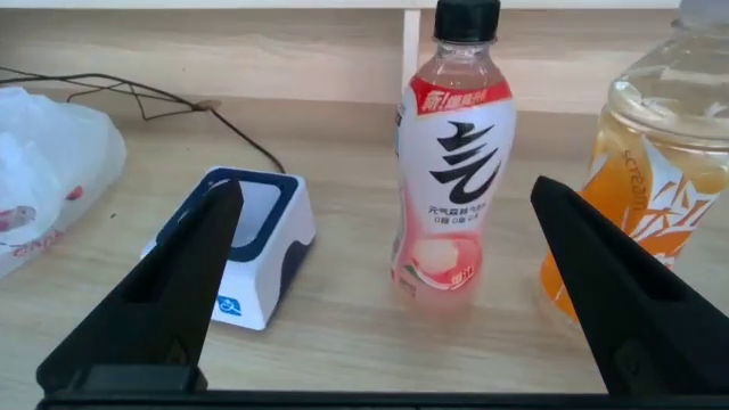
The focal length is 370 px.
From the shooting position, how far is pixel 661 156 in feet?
0.587

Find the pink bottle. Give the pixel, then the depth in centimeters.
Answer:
[453, 171], 19.3 centimeters

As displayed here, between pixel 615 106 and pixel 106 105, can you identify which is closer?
pixel 615 106

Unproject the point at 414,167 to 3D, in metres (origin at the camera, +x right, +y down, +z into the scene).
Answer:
(0.027, -0.020, 0.203)

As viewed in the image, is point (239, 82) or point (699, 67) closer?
point (699, 67)

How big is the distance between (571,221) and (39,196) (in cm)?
41.0

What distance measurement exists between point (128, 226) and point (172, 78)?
0.365m

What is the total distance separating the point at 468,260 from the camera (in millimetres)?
246

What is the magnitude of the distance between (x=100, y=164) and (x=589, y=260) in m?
0.464

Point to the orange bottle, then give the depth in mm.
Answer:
(661, 205), 188 mm

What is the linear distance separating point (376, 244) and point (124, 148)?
0.360 meters

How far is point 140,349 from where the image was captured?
0.067m

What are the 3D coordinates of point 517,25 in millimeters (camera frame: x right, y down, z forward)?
(190, -224, 463)

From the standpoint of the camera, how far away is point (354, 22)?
1.734 feet

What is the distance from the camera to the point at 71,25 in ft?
2.015

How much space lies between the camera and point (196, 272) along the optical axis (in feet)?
0.293

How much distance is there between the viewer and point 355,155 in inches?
18.62

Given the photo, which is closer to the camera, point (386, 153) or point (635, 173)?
point (635, 173)

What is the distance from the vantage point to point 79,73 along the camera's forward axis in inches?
26.49
